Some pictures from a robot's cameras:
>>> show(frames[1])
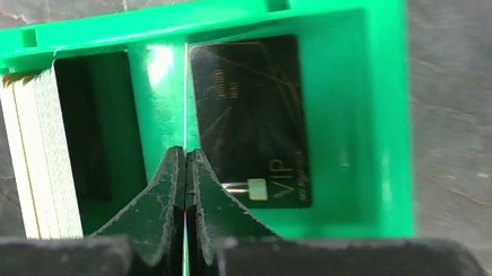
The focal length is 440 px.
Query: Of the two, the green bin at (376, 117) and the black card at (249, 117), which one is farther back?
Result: The black card.
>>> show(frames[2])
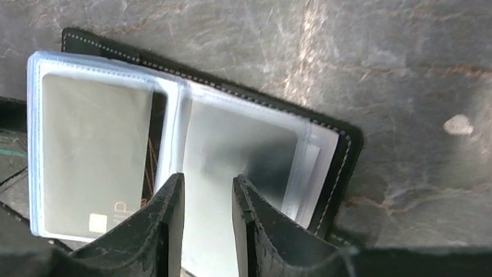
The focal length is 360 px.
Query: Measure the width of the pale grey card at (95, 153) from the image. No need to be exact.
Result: 46 millimetres.
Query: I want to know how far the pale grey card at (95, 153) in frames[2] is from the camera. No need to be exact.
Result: 168 millimetres.
